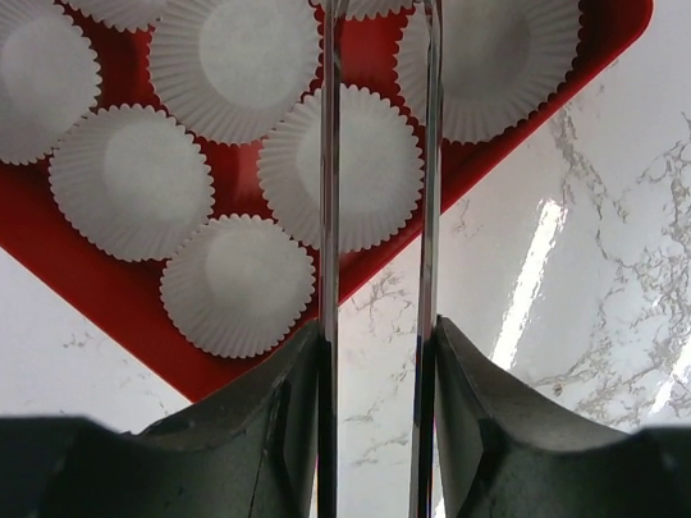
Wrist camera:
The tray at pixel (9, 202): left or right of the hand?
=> left
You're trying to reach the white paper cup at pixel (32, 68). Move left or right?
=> left
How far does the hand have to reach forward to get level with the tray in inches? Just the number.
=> 3.4
